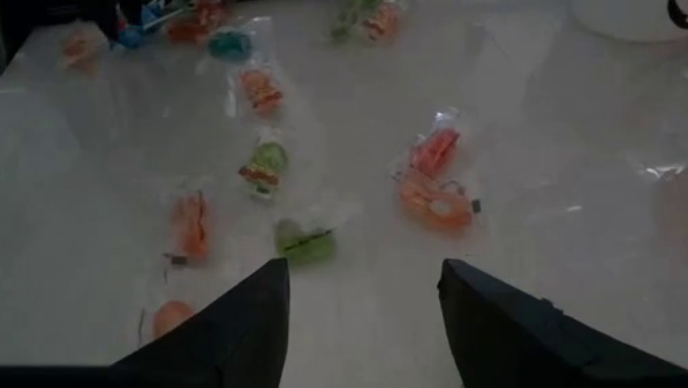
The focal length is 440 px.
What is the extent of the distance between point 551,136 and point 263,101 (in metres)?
0.226

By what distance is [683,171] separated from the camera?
11.75 inches

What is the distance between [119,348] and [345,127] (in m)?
0.217

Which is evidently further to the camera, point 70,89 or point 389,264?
point 70,89

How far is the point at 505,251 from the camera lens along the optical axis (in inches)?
10.33

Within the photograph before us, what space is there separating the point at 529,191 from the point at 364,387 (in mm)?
168

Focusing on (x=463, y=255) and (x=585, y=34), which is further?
(x=585, y=34)

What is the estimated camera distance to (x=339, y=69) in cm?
40.4

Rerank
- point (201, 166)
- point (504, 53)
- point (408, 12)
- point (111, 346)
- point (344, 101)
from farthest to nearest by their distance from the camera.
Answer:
point (408, 12) → point (504, 53) → point (344, 101) → point (201, 166) → point (111, 346)

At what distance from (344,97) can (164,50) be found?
0.206 metres

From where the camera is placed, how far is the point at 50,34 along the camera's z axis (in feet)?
1.583

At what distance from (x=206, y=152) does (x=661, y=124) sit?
341 mm

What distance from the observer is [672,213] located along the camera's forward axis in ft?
0.904

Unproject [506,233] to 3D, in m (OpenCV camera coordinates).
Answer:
(0.099, 0.024, 0.271)

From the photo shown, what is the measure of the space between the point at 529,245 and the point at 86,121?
360mm

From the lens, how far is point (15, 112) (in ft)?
1.259

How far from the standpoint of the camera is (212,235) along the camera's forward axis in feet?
0.912

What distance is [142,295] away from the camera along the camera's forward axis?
25.1cm

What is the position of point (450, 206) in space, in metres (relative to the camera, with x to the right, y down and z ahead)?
(0.065, 0.008, 0.271)

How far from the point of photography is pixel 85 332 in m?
0.237

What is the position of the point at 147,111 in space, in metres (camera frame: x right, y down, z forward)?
(-0.171, -0.072, 0.374)

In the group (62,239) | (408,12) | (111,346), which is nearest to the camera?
(111,346)

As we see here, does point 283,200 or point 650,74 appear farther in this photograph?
point 650,74
